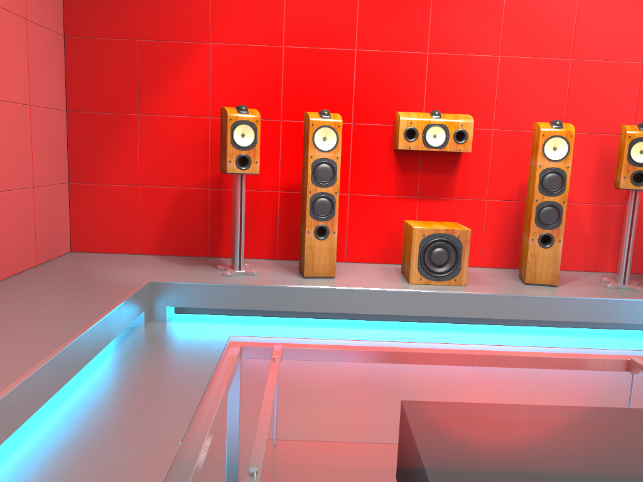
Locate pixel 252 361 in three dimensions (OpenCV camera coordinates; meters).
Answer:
(-0.12, 0.21, 0.95)

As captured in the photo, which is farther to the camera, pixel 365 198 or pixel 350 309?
pixel 365 198

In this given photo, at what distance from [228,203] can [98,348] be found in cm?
169

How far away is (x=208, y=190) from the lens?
3984mm

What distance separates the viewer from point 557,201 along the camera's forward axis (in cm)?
349

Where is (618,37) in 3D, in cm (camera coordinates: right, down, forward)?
(205, -141, 385)

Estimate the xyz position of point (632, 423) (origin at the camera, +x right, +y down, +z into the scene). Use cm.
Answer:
(43, 26, 78)

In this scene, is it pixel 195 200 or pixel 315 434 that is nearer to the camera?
pixel 315 434

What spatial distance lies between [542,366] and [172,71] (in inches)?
138

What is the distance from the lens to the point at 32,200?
3465 mm

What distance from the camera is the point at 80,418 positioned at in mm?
2134

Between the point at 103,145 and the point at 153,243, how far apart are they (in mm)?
768

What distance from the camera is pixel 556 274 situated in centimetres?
356

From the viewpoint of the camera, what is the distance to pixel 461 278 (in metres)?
3.48

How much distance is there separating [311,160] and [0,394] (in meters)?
2.14

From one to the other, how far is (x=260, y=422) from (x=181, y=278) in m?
2.74

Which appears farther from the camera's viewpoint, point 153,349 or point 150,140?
point 150,140

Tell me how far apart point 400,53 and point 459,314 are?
6.01 feet

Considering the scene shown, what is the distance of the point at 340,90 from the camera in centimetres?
388

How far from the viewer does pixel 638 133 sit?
342cm

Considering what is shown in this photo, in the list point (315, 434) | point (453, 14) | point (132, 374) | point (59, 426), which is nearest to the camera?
point (315, 434)

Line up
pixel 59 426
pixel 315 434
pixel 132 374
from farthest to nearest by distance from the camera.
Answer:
1. pixel 132 374
2. pixel 59 426
3. pixel 315 434

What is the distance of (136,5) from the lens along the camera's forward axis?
12.4 feet
